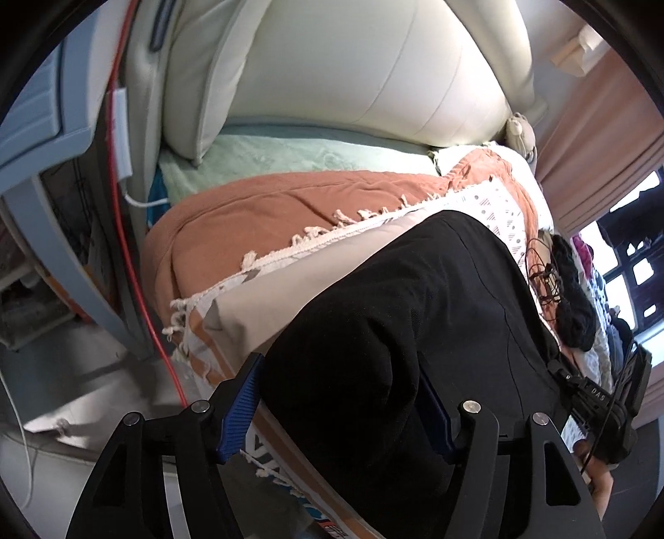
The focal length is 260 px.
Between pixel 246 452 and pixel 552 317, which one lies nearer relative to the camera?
pixel 246 452

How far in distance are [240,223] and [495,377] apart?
0.265 meters

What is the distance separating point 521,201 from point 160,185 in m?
0.921

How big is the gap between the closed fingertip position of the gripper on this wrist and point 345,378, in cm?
4.2

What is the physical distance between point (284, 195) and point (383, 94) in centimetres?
27.2

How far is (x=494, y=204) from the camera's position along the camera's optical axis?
22.93 inches

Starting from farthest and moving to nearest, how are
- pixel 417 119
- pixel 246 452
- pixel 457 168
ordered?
1. pixel 457 168
2. pixel 417 119
3. pixel 246 452

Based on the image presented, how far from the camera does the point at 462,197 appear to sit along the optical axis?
56.1 centimetres

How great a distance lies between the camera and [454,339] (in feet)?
0.527

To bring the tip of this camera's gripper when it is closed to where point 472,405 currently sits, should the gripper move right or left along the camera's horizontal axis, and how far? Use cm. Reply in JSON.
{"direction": "right", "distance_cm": 4.5}

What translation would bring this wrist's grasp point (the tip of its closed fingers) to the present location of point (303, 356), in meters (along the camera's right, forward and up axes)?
(-0.012, -0.032, 0.008)

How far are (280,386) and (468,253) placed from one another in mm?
190

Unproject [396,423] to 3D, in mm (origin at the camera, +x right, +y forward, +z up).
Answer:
(24, 85, -51)

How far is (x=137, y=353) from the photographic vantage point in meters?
0.418

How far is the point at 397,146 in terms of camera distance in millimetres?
584

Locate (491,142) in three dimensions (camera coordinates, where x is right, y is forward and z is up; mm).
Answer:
(663, 789, 617)

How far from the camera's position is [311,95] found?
0.934 feet

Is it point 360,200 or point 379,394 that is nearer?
point 379,394

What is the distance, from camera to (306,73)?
241mm

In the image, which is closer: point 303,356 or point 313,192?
point 303,356

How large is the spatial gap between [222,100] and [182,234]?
0.146m

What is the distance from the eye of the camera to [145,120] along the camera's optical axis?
0.156 meters

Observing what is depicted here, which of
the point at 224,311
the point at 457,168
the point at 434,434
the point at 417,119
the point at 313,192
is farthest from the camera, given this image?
the point at 457,168

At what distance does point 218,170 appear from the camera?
0.252 meters

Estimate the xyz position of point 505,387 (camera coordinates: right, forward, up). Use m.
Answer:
(0.140, 0.162, -0.080)

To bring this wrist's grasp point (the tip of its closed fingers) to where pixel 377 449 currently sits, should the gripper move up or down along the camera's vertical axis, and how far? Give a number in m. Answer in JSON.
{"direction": "down", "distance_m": 0.030}

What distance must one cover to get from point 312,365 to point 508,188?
858mm
